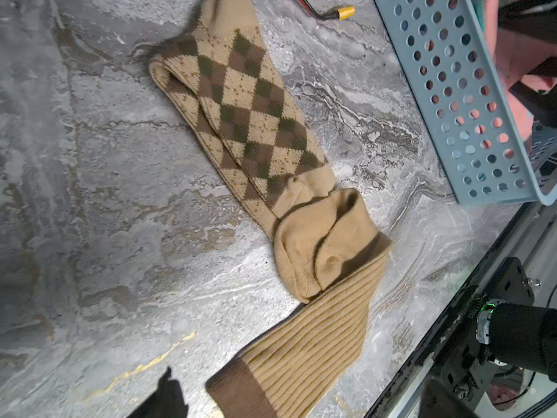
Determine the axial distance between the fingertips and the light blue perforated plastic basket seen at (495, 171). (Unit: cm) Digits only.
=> 21.6
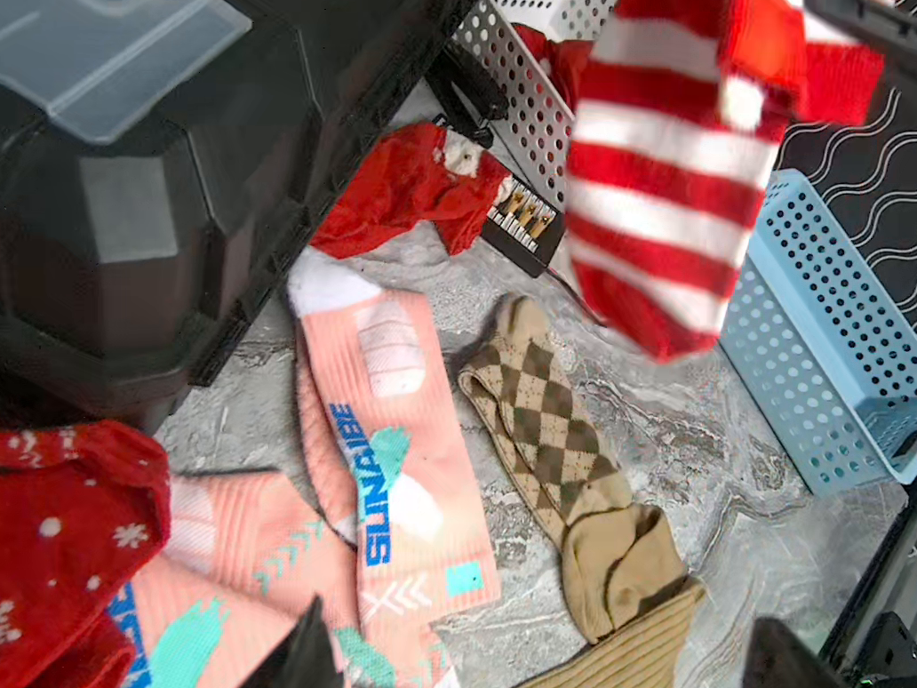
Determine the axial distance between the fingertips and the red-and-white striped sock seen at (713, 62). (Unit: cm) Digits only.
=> 13.0
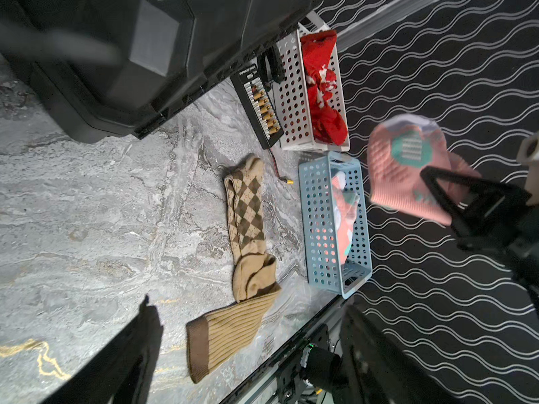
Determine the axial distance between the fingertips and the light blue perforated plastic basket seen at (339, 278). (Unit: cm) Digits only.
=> 27.6
